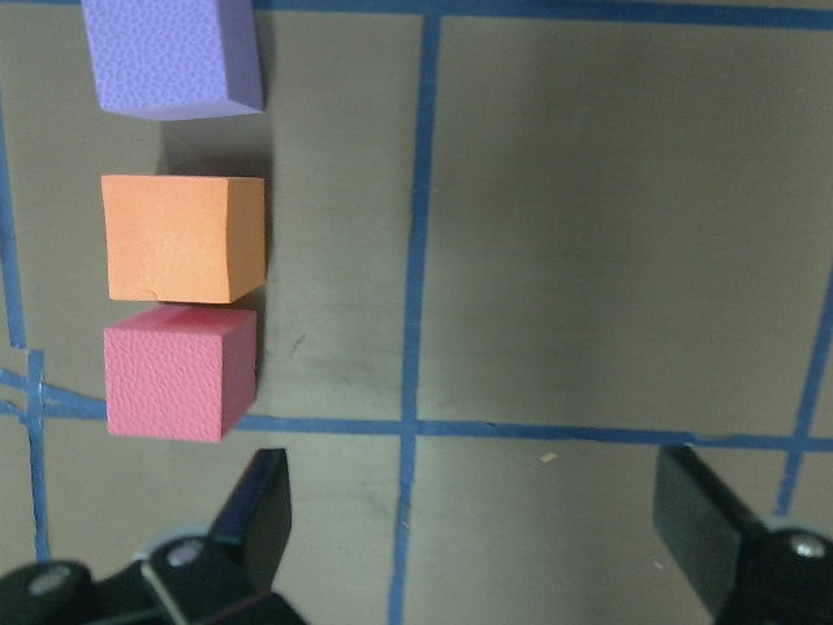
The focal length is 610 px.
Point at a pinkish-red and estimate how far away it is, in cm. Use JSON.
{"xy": [177, 371], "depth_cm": 30.9}
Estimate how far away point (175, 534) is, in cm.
39.8
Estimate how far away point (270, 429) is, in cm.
38.0
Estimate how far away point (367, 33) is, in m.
0.32
